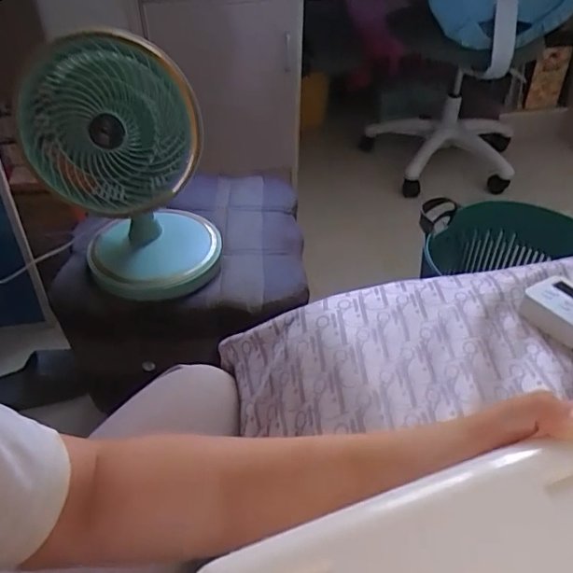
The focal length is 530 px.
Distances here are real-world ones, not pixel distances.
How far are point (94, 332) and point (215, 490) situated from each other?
22.65 inches

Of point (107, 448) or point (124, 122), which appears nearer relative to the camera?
point (107, 448)

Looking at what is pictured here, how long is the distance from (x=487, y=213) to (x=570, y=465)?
900 millimetres

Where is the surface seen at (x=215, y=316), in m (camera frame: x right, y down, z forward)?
(-0.110, 0.047, 0.808)

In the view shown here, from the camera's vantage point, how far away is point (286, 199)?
3.295 feet

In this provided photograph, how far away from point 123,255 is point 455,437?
2.233ft

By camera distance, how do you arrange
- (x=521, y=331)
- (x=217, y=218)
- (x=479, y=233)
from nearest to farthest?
(x=521, y=331)
(x=217, y=218)
(x=479, y=233)

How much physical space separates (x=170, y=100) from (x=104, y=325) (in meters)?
0.379

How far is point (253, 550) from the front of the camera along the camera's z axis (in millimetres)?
240

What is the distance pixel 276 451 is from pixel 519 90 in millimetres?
1799

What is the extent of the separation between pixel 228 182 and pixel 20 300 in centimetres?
51.0

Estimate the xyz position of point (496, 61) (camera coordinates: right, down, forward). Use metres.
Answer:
(0.560, -0.600, 1.402)

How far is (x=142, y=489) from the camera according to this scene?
0.349 metres

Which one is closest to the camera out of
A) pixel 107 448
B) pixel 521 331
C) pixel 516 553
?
pixel 516 553

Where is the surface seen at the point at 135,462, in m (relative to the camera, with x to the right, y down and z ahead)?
(-0.105, 0.123, 0.367)

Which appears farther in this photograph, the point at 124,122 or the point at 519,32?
the point at 519,32

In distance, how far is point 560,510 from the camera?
227mm

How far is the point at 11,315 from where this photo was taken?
1171mm

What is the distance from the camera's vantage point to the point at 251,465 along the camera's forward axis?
338mm

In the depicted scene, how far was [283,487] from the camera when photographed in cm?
32.6

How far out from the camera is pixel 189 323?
2.682ft

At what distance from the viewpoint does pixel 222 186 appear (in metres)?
0.962
